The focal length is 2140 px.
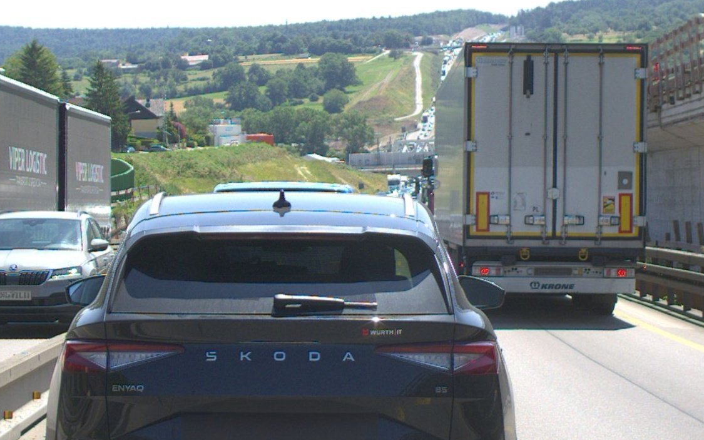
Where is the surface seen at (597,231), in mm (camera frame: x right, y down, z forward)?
(3450, 167, 30181)

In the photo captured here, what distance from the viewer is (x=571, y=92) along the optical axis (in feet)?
99.2

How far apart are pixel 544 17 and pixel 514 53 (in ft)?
2.12

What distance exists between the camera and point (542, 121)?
30231 millimetres

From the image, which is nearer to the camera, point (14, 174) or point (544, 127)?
point (544, 127)

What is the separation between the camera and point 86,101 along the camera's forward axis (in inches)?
1842

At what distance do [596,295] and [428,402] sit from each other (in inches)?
1036

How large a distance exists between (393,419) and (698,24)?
1792 inches

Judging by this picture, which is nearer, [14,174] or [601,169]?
[601,169]

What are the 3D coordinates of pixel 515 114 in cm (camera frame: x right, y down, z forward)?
(229, -146, 3022)

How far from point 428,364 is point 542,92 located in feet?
75.3

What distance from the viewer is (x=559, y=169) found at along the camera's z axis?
99.2ft

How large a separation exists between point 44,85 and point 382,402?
113 feet

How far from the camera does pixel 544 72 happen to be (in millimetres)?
30259

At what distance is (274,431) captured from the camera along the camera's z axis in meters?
7.48

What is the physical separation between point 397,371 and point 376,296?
30 centimetres

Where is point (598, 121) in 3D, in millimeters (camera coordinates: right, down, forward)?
(3460, -1379, 30240)

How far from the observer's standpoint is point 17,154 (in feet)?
127

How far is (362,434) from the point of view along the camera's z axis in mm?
7456

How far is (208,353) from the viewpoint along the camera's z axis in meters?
7.36

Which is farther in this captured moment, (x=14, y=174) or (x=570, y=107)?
(x=14, y=174)
